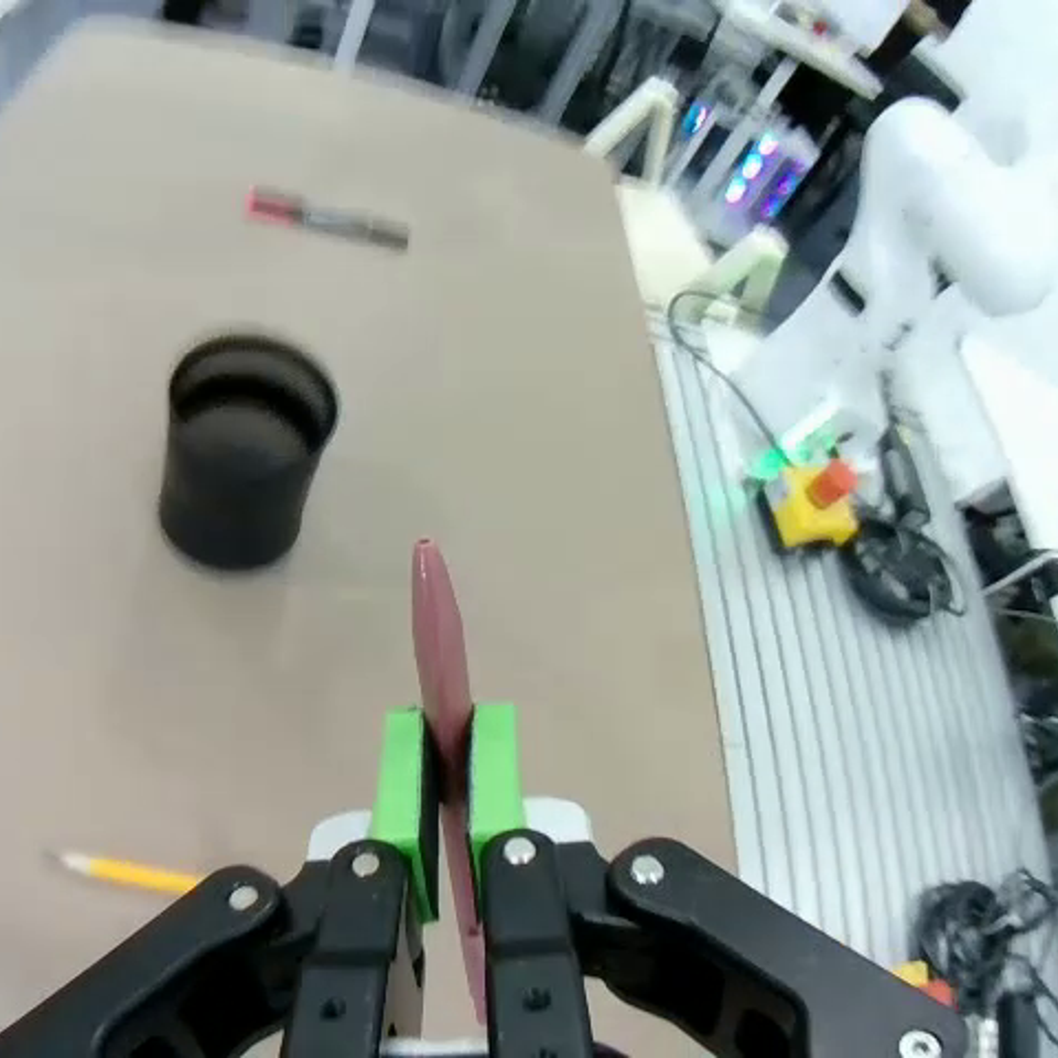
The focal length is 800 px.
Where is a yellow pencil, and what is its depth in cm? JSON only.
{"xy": [137, 876], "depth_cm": 33.3}
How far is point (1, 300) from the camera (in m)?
0.460
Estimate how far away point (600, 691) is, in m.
0.474
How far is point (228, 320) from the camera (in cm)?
51.7
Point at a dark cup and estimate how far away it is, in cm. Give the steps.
Location: (254, 408)
Opposite edges: (199, 561), (273, 340)
Span in pixels = √((273 − 199)² + (561 − 340)²) = 233 px
Real span ≈ 12.3 cm
Distance = focal length × real span ÷ span in pixels = 800 × 12.3 ÷ 233 = 42.2 cm
